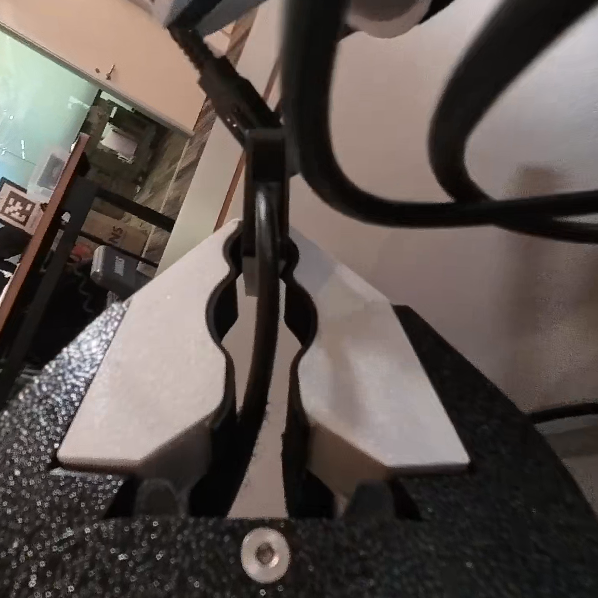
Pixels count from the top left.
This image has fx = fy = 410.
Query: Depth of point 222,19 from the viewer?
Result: Roughly 4.9 in
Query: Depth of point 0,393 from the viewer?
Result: Roughly 52.8 in
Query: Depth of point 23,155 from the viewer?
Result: Roughly 124.4 in
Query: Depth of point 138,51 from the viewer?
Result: Roughly 143.6 in
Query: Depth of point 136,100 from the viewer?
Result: Roughly 140.9 in
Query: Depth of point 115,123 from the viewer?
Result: Roughly 158.6 in
